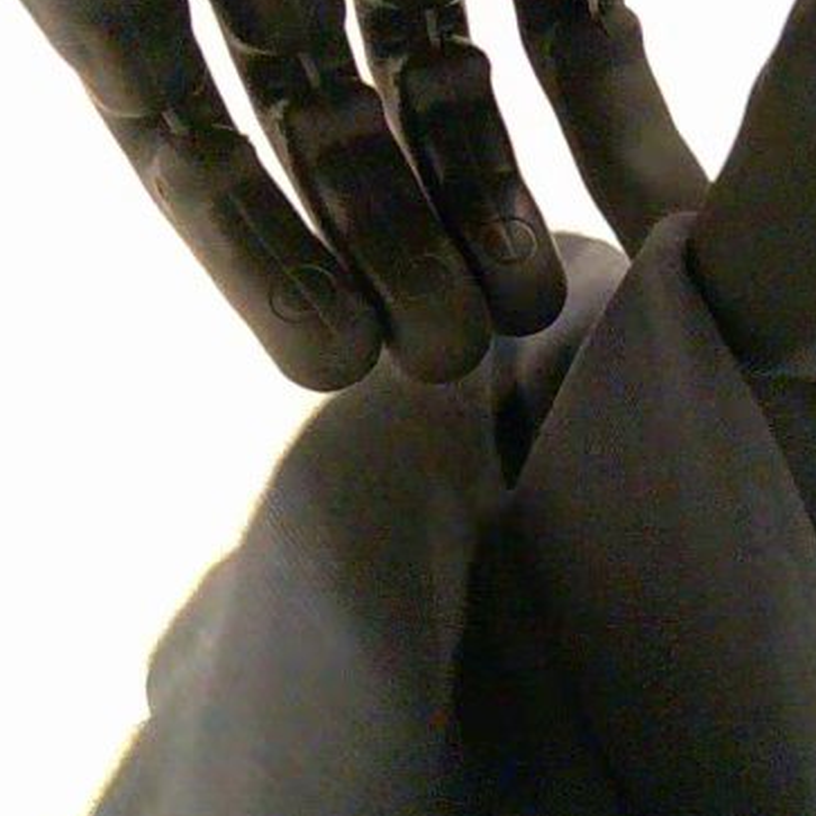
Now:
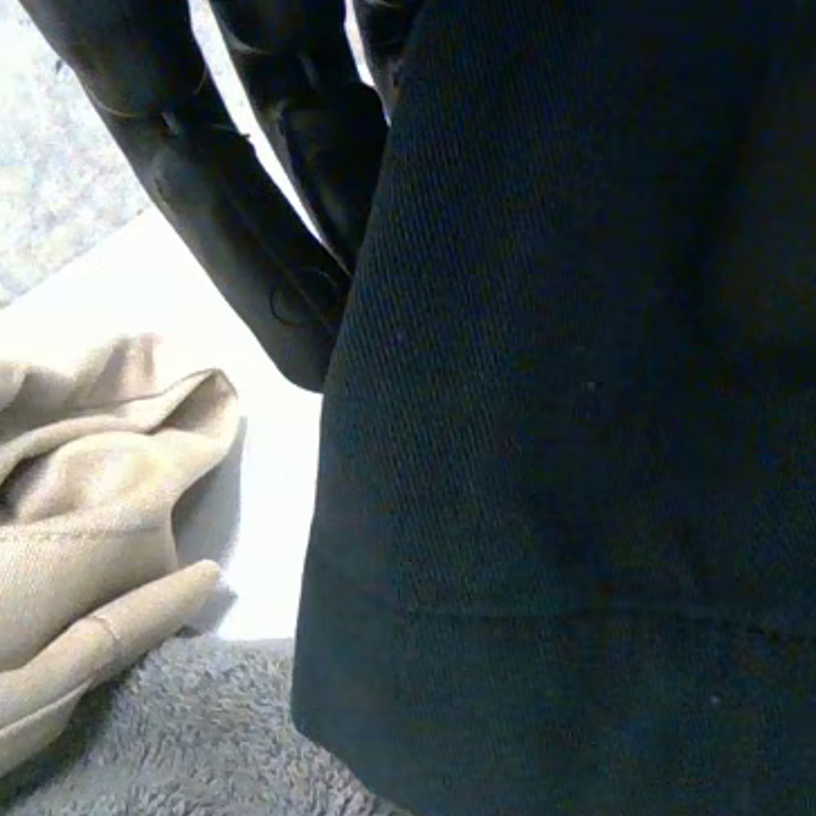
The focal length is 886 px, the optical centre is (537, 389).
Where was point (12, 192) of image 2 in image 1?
[173, 540]
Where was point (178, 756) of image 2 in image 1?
out of view
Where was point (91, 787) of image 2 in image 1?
out of view
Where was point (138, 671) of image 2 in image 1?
out of view
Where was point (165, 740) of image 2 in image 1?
out of view
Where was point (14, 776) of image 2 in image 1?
out of view
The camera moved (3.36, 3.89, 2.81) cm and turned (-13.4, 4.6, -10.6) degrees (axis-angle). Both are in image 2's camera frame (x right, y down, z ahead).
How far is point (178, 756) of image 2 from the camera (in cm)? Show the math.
Same point in image 1: out of view, so can't triangulate
Estimated depth ≈ 17.5 cm
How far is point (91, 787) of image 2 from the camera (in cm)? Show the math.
Same point in image 1: out of view, so can't triangulate
Estimated depth ≈ 17.1 cm
